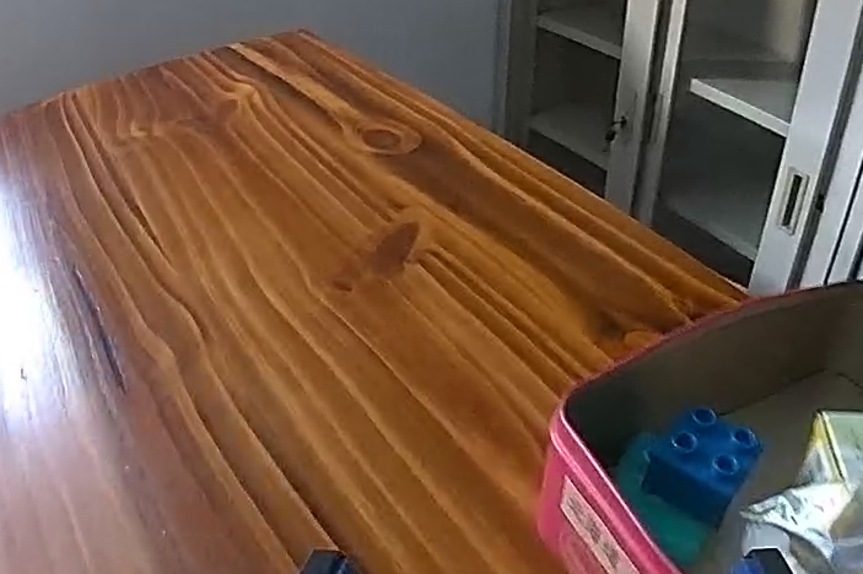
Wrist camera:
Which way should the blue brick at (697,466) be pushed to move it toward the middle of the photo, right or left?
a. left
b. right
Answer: a
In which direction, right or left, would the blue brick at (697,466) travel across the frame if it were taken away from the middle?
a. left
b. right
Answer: b
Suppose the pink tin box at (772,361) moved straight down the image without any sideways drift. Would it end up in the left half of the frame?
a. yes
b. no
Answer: b
